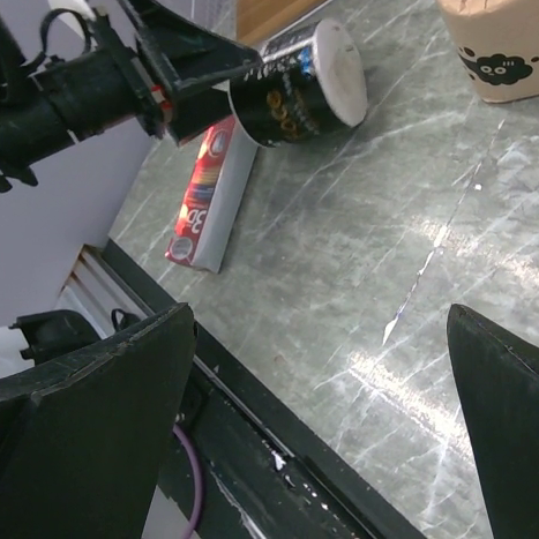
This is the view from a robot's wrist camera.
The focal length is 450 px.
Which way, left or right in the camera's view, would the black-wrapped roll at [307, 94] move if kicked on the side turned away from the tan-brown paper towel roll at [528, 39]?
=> right
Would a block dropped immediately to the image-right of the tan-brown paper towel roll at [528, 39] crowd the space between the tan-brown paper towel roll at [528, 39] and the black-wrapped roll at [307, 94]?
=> no
